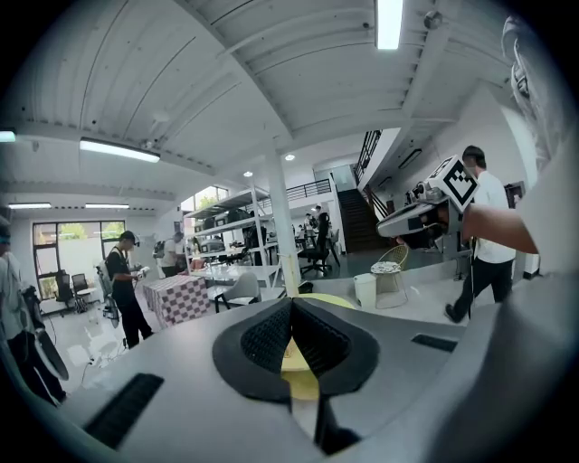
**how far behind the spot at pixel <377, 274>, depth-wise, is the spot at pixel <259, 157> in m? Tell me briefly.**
0.94 meters, approximately.

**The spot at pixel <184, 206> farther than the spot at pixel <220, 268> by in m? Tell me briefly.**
I'd say 2.64 meters.

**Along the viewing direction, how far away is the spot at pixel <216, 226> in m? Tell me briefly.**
The depth is 2.33 meters.

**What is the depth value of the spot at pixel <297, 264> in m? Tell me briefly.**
The camera is 2.29 meters from the spot at pixel <297, 264>.

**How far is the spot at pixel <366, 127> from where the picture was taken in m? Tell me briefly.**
1.77 meters or so.

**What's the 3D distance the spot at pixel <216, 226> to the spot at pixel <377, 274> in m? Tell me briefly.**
Somewhere around 2.69 meters.

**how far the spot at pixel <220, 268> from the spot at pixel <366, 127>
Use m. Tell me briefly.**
About 3.90 meters apart.

